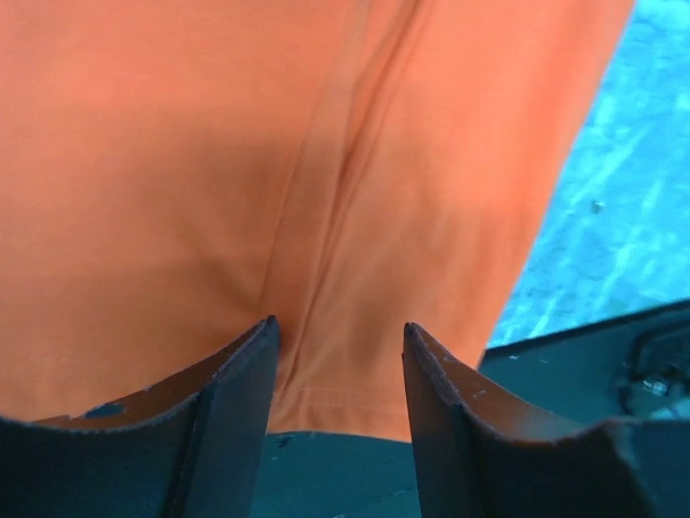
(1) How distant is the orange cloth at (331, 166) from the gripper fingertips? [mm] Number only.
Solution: 56
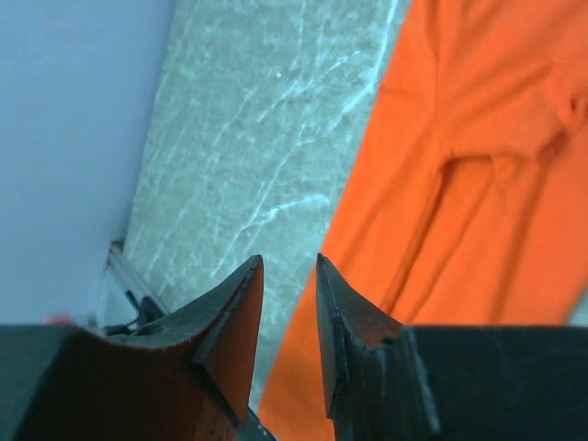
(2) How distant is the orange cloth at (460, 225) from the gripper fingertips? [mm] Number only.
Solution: 209
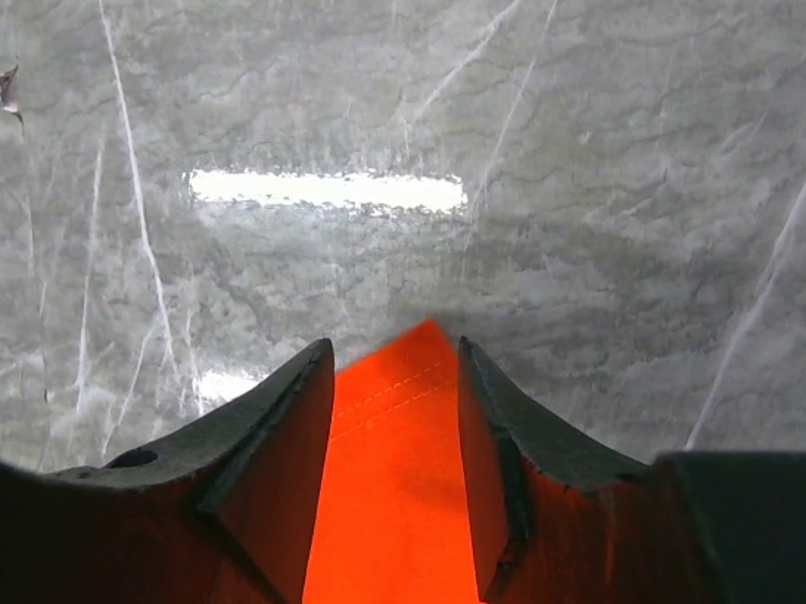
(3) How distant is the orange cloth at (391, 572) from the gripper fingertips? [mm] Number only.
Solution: 87
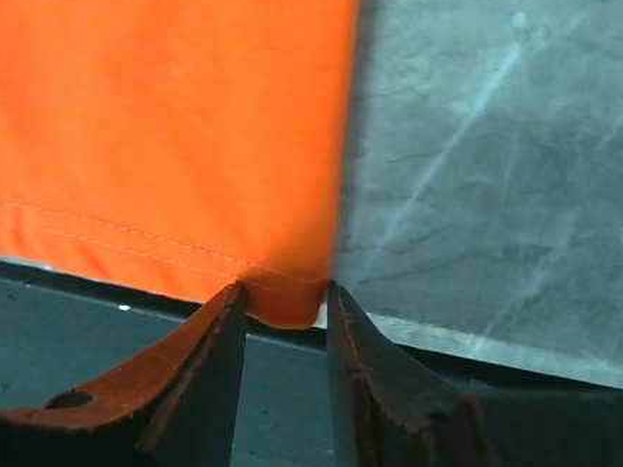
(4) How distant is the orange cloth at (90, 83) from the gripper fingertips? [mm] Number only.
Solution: 71
